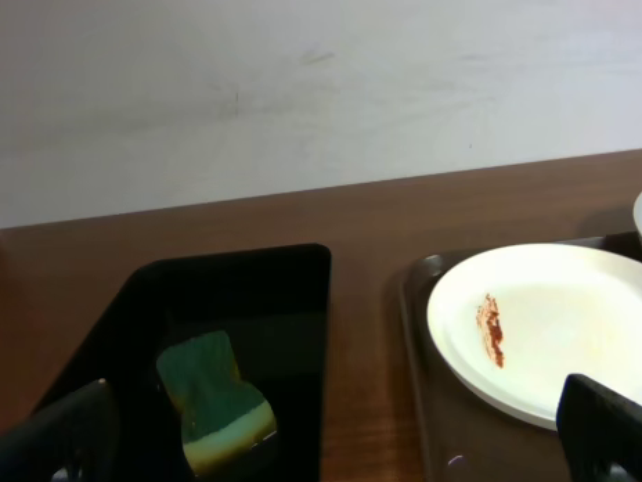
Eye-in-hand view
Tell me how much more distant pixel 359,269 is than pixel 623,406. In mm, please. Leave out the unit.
370
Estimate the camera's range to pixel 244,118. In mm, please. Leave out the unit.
590
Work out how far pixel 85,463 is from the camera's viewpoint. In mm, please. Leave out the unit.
86
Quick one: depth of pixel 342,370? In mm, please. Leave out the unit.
332
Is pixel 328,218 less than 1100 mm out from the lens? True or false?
true
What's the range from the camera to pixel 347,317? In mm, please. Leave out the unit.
381
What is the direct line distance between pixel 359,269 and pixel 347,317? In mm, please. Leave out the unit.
74
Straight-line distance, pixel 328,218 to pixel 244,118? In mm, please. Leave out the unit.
176
